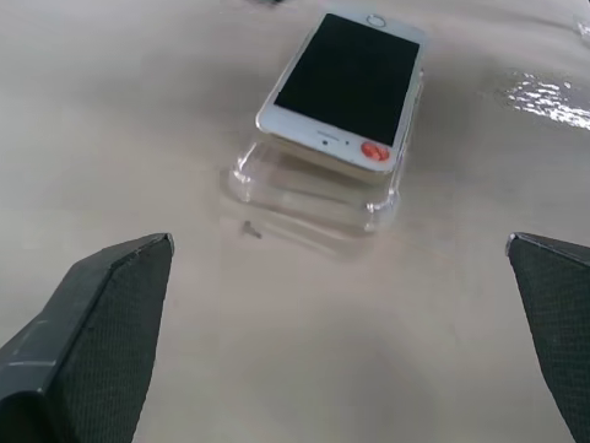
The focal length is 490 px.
Q1. Measure the straight-line distance from the white smartphone at (345, 80) to the spot at (584, 258). No need to be exact.
A1. approx. 145 mm

Q2. depth from camera for the spot at (410, 36)
No need to be exact.
A2. approx. 236 mm

Q3. Would you say the spot at (588, 142) sits under 600 mm away from the camera? Return a boolean.
A3. true

